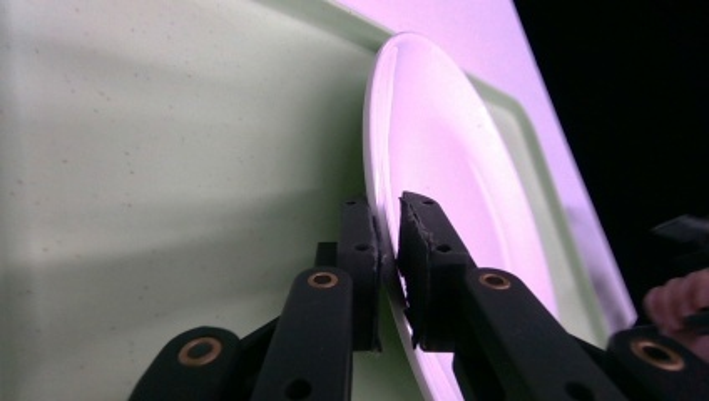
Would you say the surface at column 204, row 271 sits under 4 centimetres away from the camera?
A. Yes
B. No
B

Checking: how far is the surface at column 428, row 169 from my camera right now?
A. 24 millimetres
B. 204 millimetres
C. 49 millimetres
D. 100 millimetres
B

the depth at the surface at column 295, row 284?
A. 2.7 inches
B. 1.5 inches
A

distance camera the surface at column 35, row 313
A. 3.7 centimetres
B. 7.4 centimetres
B

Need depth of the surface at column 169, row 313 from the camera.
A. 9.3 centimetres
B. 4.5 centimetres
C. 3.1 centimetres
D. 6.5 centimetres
A

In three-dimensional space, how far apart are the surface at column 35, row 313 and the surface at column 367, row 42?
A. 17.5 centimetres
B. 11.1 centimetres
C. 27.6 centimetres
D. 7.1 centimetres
A

